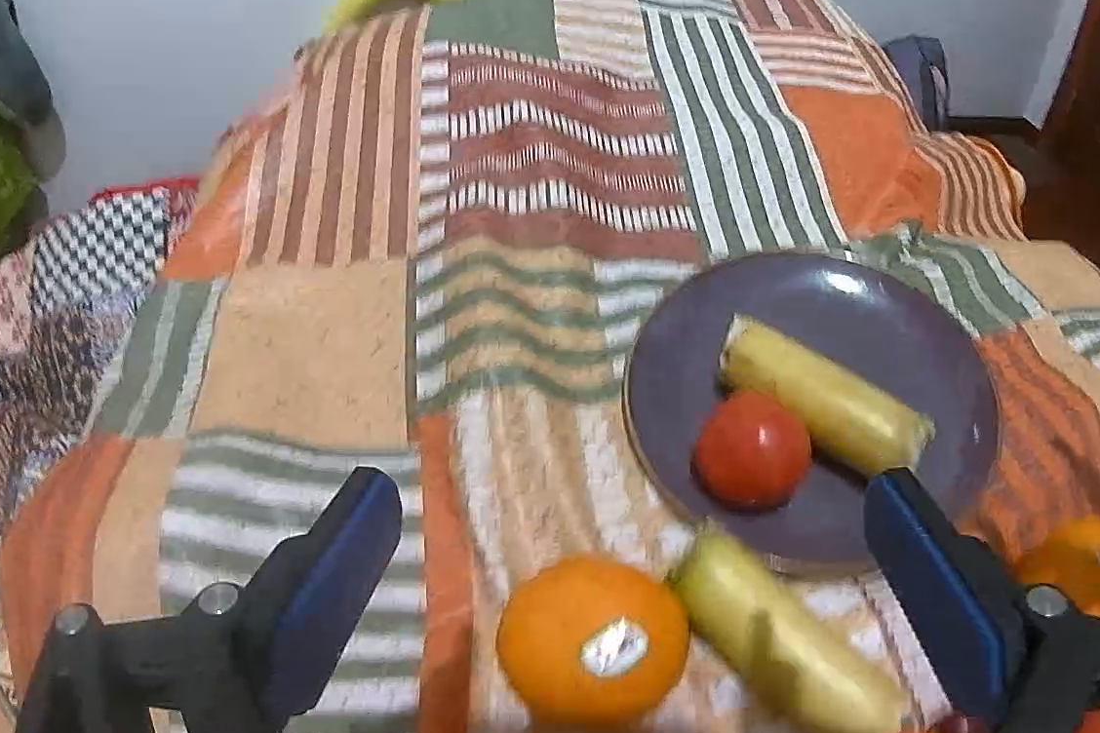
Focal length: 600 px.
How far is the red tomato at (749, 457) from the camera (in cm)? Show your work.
Real size ≈ 4.7 cm
Opposite edges: (718, 502), (785, 407)
Apparent size = √((785 − 718)² + (502 − 407)²) = 116 px
Depth = focal length × real size ÷ apparent size = 600 × 4.7 ÷ 116 = 24.3 cm
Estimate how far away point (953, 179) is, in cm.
44.6
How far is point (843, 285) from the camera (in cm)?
33.3
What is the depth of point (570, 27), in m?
0.476
